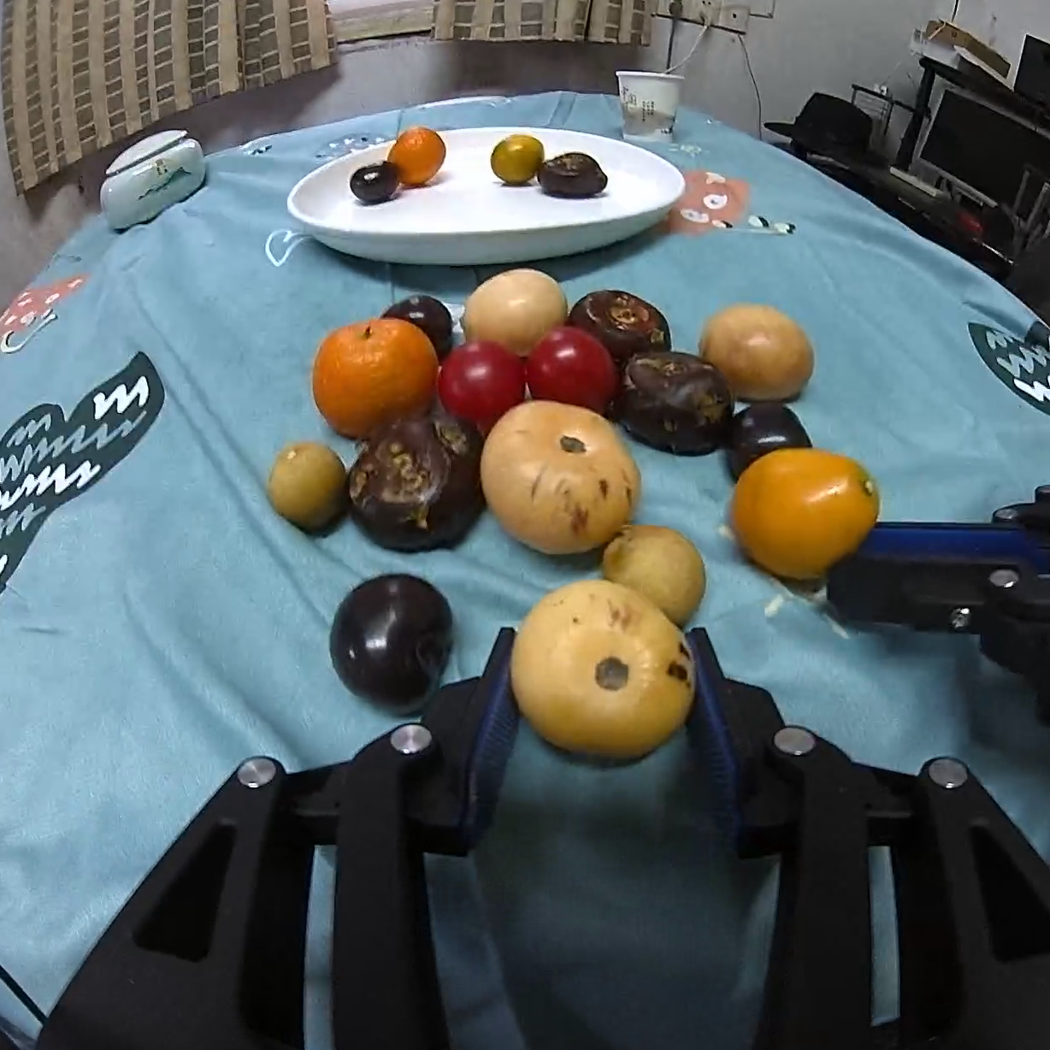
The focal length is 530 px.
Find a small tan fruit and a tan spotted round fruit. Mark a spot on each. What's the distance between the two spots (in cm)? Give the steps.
Small tan fruit: pixel (653, 569), depth ≈ 12.2 cm
Tan spotted round fruit: pixel (602, 666), depth ≈ 9.3 cm
Difference across the image ≈ 1.9 cm
Depth difference = 12.2 - 9.3 = 2.9 cm
Distance = √(difference across the image² + depth difference²) = √(1.9² + 2.9²) = 3.5 cm
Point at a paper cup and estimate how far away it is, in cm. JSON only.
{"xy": [648, 106], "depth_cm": 42.3}
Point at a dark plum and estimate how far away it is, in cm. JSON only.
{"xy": [392, 639], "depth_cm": 10.6}
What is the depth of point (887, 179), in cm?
85.2
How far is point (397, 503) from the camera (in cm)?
13.1
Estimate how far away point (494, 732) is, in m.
0.085
